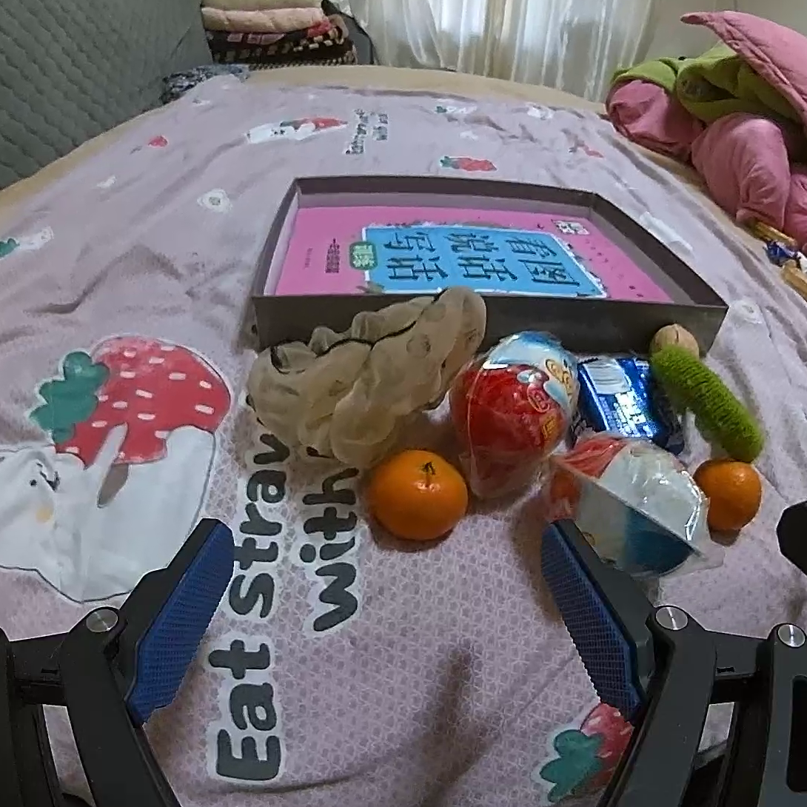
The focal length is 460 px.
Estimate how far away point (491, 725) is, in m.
0.123
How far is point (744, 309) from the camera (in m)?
0.321
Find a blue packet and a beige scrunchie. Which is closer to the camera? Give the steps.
Blue packet: pixel (622, 400), depth ≈ 20.3 cm
Beige scrunchie: pixel (343, 393), depth ≈ 16.5 cm
Comparison: 16.5 < 20.3
Closer: beige scrunchie
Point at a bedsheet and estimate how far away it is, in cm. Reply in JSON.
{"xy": [420, 714], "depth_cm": 12.7}
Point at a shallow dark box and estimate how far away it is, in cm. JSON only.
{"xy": [581, 323], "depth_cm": 24.3}
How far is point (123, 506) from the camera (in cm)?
16.7
